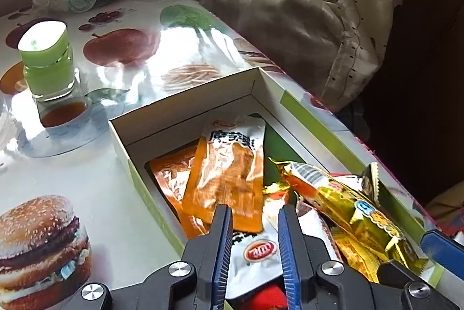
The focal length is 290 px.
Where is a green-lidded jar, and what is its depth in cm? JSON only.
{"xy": [45, 49], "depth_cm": 19.3}
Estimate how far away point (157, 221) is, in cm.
18.1
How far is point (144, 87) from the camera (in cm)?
27.0
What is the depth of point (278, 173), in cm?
23.1
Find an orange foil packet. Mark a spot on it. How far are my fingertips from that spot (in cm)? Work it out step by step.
Where the fingertips would meet: pixel (251, 216), depth ≈ 13.1 cm
Orange foil packet: pixel (229, 159), depth ≈ 21.6 cm
Ahead = object depth − fingertip depth = 21.6 − 13.1 = 8.5 cm
Right of the fingertips ≈ -1.7 cm
Down from the fingertips ≈ -2.1 cm
Total distance = √(ahead² + right² + down²) = √(8.5² + (-1.7)² + (-2.1)²) = 8.9 cm
